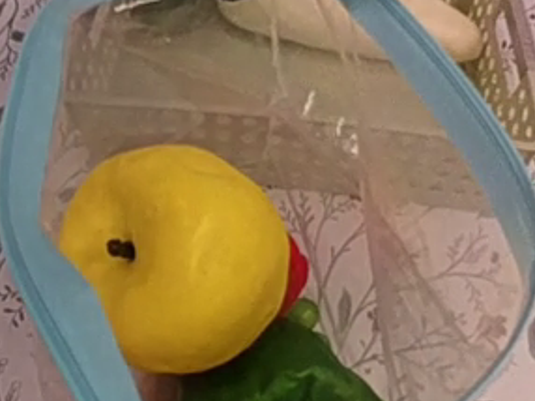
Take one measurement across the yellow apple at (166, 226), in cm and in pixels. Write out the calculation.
True span ≈ 7.3 cm
Opposite edges: (123, 154), (241, 351)
Span in the image = √((241 − 123)² + (351 − 154)²) = 230 px
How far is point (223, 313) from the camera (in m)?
0.186
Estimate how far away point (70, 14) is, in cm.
15.4
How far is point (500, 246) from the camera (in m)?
0.379
